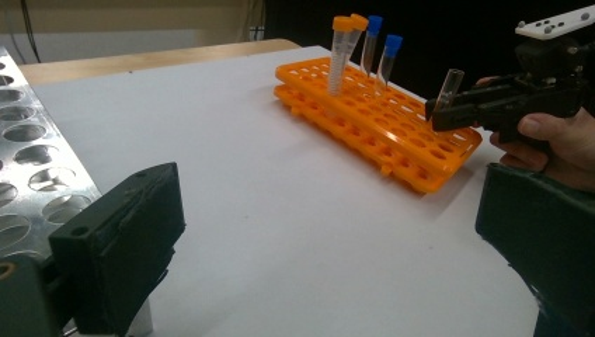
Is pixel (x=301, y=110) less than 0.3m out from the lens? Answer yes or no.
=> No
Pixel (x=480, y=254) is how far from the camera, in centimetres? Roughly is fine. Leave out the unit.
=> 28
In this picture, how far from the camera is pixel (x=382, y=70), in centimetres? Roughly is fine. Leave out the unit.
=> 34
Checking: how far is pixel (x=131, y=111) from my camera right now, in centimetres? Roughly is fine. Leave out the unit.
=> 33
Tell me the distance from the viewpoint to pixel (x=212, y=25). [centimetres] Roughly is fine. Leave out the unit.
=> 172
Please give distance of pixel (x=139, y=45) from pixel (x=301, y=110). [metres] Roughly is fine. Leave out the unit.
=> 1.78
